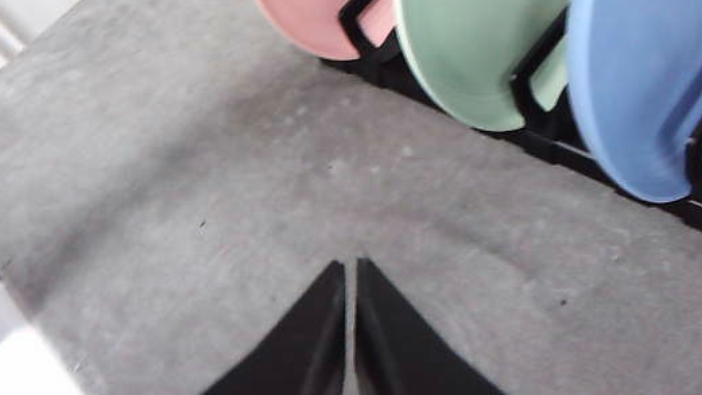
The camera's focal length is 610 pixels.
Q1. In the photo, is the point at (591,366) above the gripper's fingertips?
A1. No.

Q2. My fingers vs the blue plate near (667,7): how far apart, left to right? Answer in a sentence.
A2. The side offset from the fingertips to the blue plate works out to 19.3 cm to the right.

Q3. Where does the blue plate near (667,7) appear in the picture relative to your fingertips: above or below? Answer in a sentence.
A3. In the picture, the blue plate near (667,7) is above the fingertips.

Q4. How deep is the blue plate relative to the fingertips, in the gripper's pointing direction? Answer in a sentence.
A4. The axial distance from the jaws to the blue plate is 26.8 cm.

